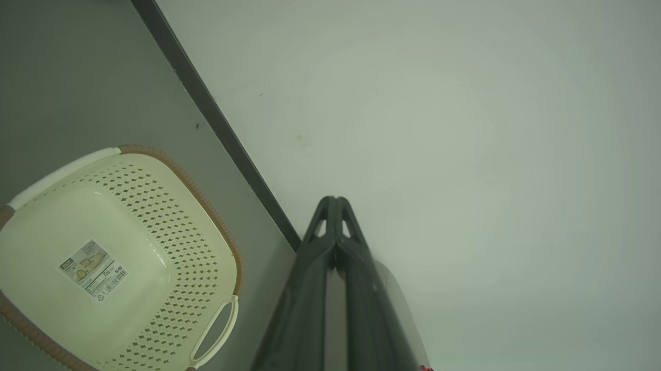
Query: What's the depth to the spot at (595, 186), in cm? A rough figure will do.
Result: ~51cm
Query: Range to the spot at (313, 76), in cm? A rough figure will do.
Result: ~51cm
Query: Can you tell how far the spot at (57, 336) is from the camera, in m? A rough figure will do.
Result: ~0.30m
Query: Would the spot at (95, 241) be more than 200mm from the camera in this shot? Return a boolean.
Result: True
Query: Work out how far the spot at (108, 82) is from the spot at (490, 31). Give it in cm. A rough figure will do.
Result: ~68cm
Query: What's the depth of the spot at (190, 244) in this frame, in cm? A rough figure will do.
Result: ~43cm
